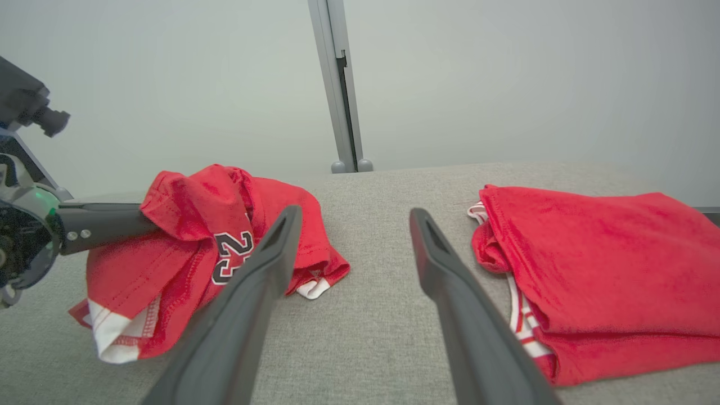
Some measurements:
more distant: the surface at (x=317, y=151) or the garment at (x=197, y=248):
the surface at (x=317, y=151)
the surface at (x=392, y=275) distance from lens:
10 inches
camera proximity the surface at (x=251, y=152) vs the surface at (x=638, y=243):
the surface at (x=638, y=243)
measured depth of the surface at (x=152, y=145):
30 inches
